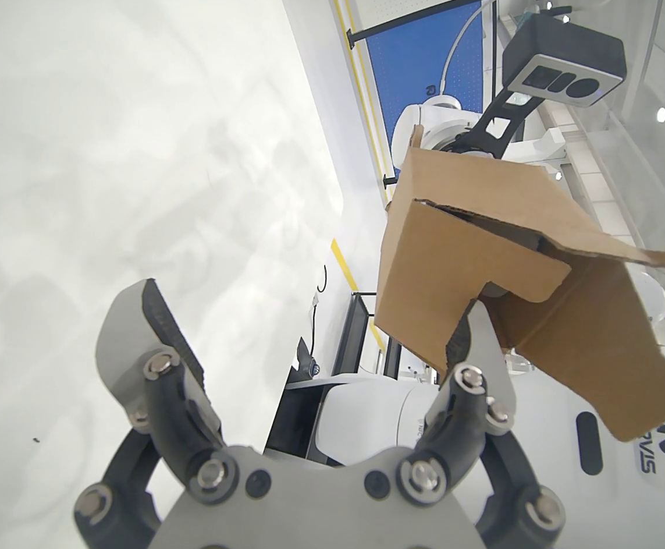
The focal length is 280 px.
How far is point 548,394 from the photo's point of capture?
1.198ft

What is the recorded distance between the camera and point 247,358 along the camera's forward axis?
358 millimetres

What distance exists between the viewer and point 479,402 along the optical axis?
0.077 metres

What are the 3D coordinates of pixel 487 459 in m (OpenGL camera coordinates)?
(0.044, -0.052, -0.076)

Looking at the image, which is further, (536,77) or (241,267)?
(241,267)

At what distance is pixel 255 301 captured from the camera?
0.377m

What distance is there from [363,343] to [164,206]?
226.8 centimetres

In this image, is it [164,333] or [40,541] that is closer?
[164,333]

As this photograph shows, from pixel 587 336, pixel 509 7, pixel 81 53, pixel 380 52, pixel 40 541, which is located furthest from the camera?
pixel 509 7

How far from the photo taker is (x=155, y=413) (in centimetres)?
6.0

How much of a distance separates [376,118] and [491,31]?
3.923ft

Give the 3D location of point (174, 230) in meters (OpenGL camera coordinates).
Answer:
(-0.151, 0.043, -0.261)

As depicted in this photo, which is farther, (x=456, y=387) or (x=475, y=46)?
(x=475, y=46)

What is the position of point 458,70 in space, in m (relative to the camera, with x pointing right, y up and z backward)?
(1.076, 1.746, -2.409)

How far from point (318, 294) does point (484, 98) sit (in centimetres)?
238.2

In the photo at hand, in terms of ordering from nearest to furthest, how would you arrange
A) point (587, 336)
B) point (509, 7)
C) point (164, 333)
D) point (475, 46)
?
point (164, 333) → point (587, 336) → point (475, 46) → point (509, 7)

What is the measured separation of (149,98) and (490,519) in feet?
1.126

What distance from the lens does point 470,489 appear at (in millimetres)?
374

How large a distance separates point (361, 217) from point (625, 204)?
416.8 cm

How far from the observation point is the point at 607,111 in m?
4.198

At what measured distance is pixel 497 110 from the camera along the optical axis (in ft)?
0.762

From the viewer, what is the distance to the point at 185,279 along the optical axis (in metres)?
0.272

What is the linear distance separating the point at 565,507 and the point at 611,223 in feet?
18.053
